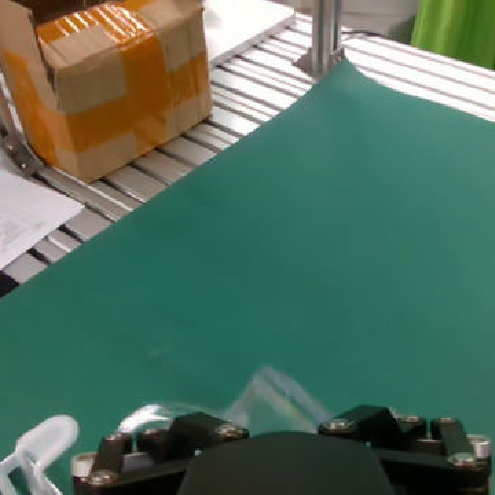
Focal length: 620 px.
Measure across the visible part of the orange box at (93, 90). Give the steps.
Real span ≈ 22.0 cm
Edge pixels: (11, 90), (208, 90)
Apparent span = 208 − 11 = 197 px
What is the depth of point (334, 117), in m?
0.783
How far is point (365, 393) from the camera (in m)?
0.490
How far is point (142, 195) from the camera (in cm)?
67.7
